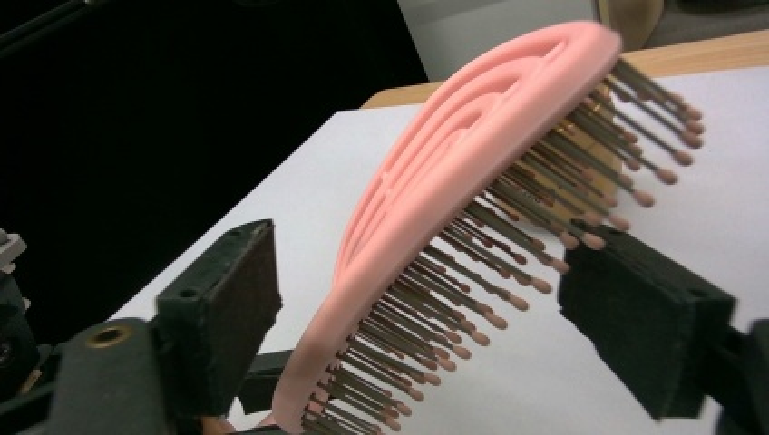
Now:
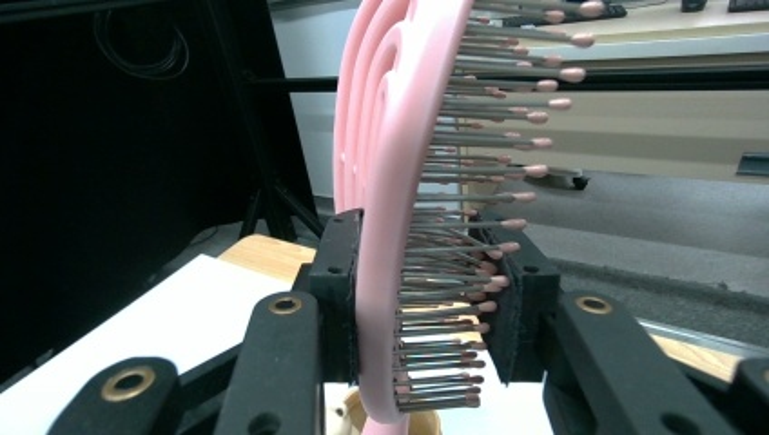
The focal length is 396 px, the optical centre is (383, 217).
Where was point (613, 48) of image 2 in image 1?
out of view
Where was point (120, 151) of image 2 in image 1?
[257, 80]
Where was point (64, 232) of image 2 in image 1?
[234, 158]
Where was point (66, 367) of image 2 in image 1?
[254, 200]
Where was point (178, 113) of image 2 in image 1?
[295, 35]
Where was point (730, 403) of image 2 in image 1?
on the gripper
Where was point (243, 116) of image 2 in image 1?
[353, 23]
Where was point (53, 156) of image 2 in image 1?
[211, 93]
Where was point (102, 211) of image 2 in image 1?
[256, 137]
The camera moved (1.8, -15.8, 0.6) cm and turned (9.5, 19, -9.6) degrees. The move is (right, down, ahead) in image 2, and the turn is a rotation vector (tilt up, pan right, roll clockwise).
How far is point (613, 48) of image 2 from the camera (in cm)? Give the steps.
In image 1: out of view, so can't triangulate
Estimated depth: about 107.0 cm
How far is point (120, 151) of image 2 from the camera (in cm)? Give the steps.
In image 1: (257, 80)
Lens distortion: small
Corrected for the turn = (257, 80) rotated by (-9.5, -19, 9.6) degrees = (125, 101)
Parallax in y = 101 - 151 = -50 px
Pixels from centre = 101 - 217 = -116 px
Depth = (focal length * move down - pixels from centre * move ahead) / parallax = (396 * (-15.8) - (-116) * 0.6) / (-50) = (-6256.8 - (-69.6)) / (-50) = -6187.2 / (-50) = 123.7 cm
